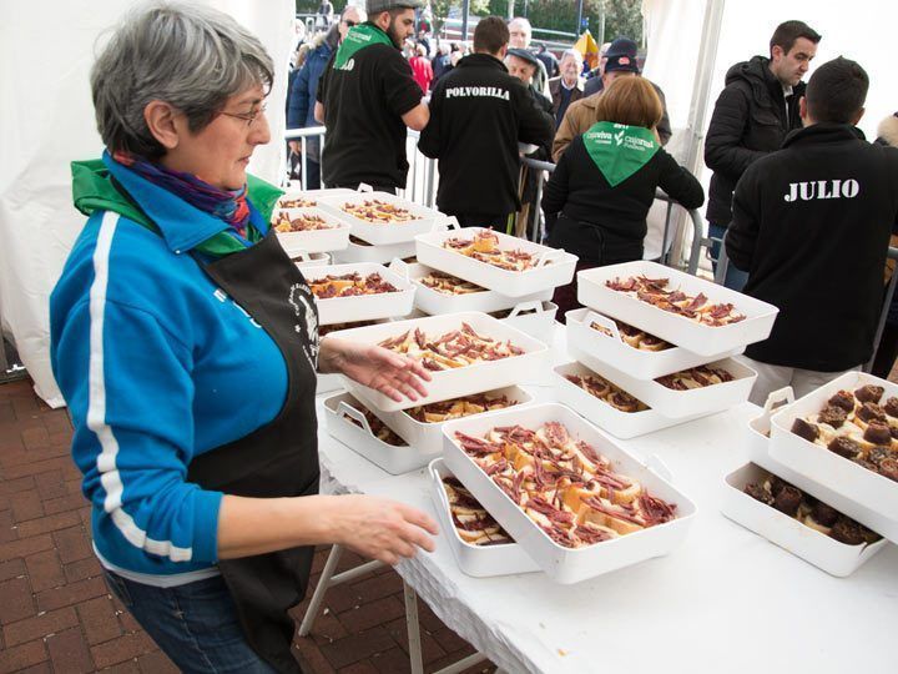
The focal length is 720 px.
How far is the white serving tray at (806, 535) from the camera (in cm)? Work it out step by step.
Edges: (723, 478), (866, 560)
True size ≈ 35.1 cm
Apparent size = √((866 - 723)² + (560 - 478)²) = 165 px
Distance from the camera = focal length × true size / apparent size = 720 × 35.1 / 165 = 153.2 cm
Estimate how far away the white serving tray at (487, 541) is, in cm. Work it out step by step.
Edges: (429, 462), (531, 573)
True size ≈ 29.5 cm
Apparent size = √((531 - 429)² + (573 - 462)²) = 151 px
Distance from the camera = focal length × true size / apparent size = 720 × 29.5 / 151 = 140.7 cm
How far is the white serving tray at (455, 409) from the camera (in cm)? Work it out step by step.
Edges: (377, 417), (531, 398)
True size ≈ 37.2 cm
Apparent size = √((531 - 377)² + (417 - 398)²) = 155 px
Distance from the camera = focal length × true size / apparent size = 720 × 37.2 / 155 = 172.8 cm
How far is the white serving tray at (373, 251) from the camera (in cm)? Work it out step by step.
Edges: (332, 254), (414, 256)
True size ≈ 33.9 cm
Apparent size = √((414 - 332)² + (256 - 254)²) = 82 px
Distance from the camera = focal length × true size / apparent size = 720 × 33.9 / 82 = 297.7 cm
